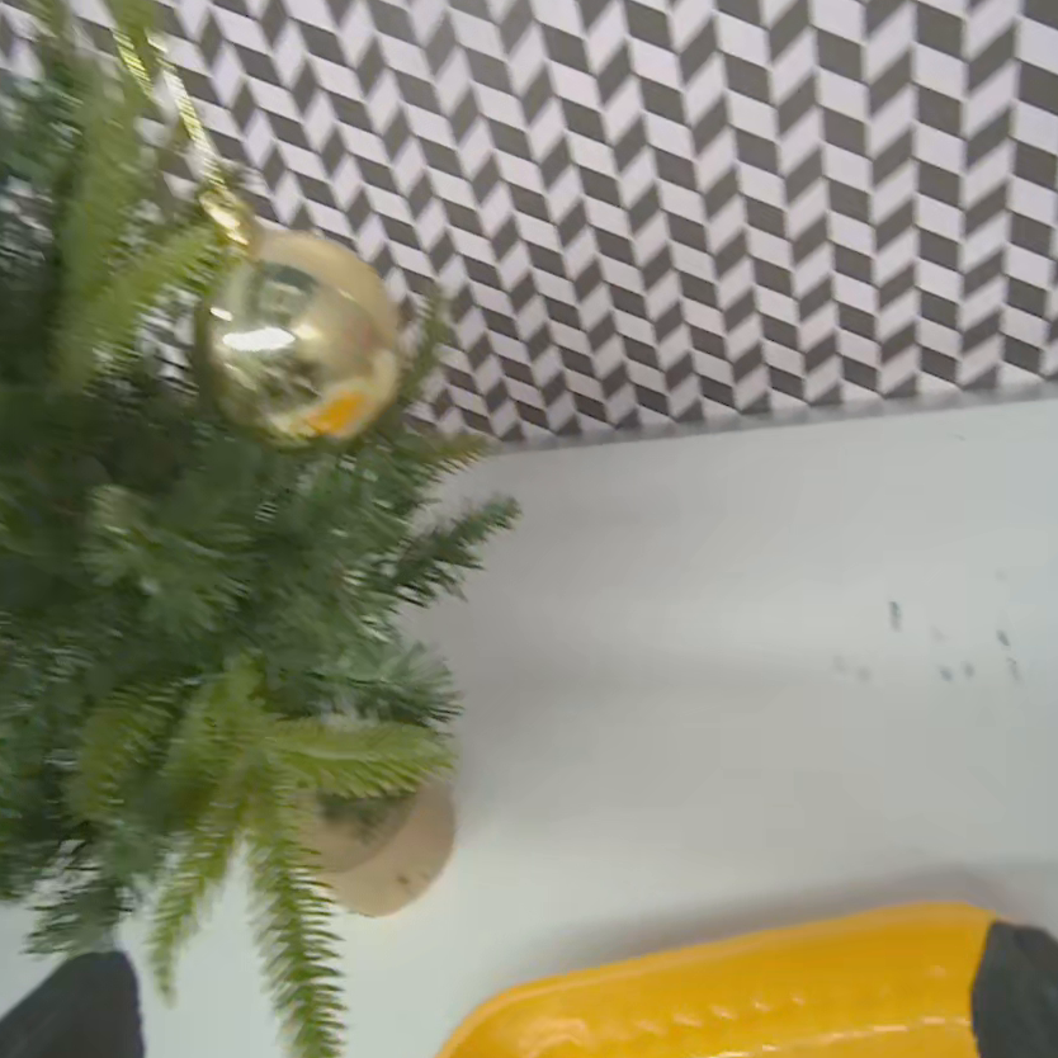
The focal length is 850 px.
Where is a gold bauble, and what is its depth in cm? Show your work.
Pixel: (298, 317)
Endpoints: (201, 334), (400, 334)
Span in the image = 400 - 201 = 199 px
Actual span ~ 5.5 cm
Depth = focal length * actual span / span in the image = 850 * 5.5 / 199 = 23.5 cm
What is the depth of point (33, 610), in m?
0.257
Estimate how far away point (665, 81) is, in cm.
47.1
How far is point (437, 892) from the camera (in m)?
0.433
